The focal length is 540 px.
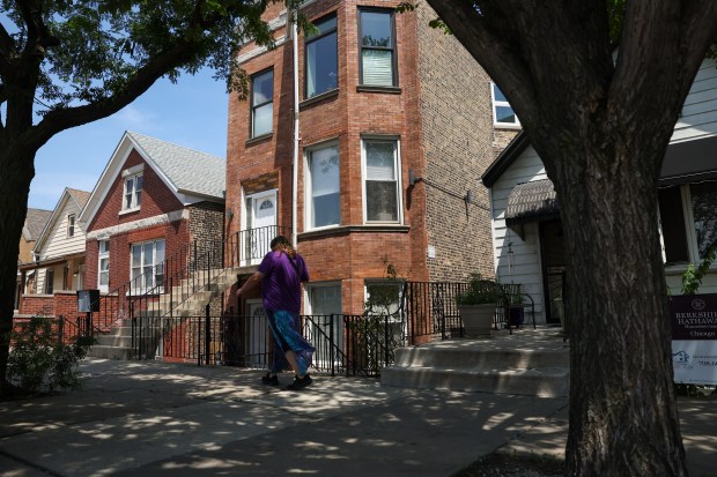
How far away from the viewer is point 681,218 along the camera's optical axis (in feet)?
31.0

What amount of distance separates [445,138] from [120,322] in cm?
1073

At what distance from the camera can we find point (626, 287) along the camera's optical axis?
2863mm

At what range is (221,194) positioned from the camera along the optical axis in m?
18.1

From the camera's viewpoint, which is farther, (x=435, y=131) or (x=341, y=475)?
(x=435, y=131)

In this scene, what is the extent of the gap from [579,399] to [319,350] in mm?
8215

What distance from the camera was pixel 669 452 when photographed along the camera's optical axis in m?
2.73

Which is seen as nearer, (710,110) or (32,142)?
(32,142)

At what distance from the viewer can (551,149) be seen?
316 centimetres

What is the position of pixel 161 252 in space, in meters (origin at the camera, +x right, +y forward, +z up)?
(-6.57, 18.16, -0.46)

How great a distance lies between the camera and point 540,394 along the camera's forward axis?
5949 mm

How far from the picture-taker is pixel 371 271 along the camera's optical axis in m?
12.1

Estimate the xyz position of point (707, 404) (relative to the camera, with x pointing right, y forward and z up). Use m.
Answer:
(3.46, 5.41, -1.65)

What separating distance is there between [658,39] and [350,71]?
10653 mm

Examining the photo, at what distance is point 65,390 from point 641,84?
7.26 m

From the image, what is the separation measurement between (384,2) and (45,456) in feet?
40.5

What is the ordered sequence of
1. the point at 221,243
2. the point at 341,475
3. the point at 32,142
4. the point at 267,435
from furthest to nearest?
the point at 221,243, the point at 32,142, the point at 267,435, the point at 341,475

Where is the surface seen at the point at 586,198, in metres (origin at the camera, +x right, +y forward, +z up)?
(1.25, 2.98, 0.22)

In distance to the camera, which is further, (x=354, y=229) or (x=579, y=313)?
(x=354, y=229)

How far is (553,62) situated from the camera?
10.2ft

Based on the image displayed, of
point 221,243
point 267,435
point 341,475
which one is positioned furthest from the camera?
point 221,243

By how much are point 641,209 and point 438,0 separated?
178cm

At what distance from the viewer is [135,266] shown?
19.1 metres
